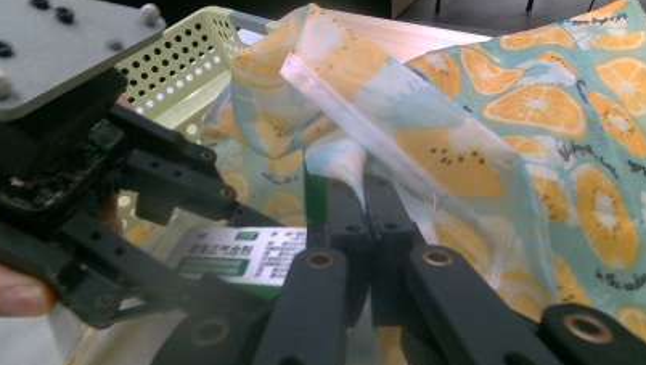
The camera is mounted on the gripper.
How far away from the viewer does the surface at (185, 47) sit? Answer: 17.7 in
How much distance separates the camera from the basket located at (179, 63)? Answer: 17.6 in
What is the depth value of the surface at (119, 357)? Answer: 9.6 in
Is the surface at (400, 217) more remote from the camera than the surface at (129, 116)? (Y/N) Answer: N
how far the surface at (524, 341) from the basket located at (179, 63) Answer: 19.0 in
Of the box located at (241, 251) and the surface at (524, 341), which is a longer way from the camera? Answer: The box located at (241, 251)
